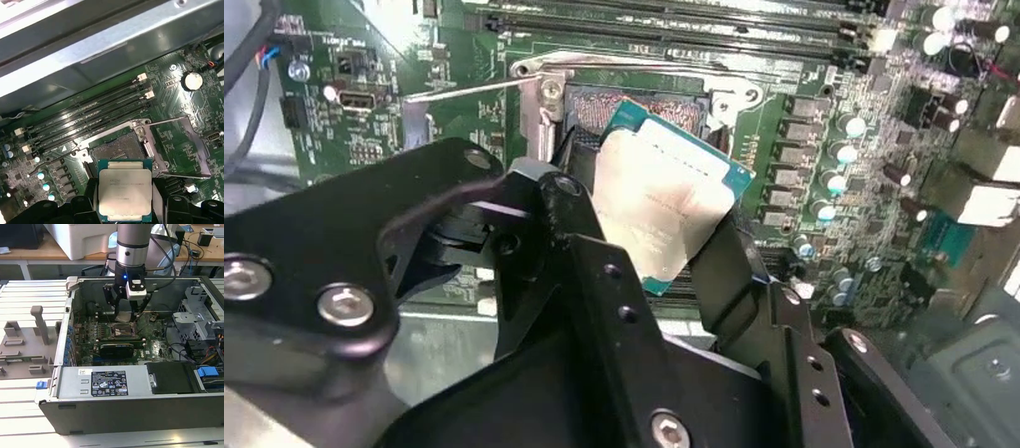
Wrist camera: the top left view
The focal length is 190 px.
Tell me if the round battery located at column 192, row 80 is nearer to the camera than 100 mm. Format: JSON
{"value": false}

What's the camera depth reading for the cpu located at column 125, row 189? Measure in mm. Format: JSON
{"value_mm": 148}

In three-dimensional space, how far apart are the spot at pixel column 209, row 91 and the cpu located at column 125, row 189? Measure in mm. Format: JSON
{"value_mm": 151}

what's the real distance the round battery located at column 192, row 80 to the spot at pixel column 165, row 132
Measure in mm. Format: JSON
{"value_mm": 68}

The spot at pixel column 180, row 11 — depth? Measure in mm. Format: JSON
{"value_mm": 66}

Give me the direct distance from the spot at pixel column 178, row 39 to the spot at pixel column 27, row 172. Measure in mm. Format: JSON
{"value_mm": 221}

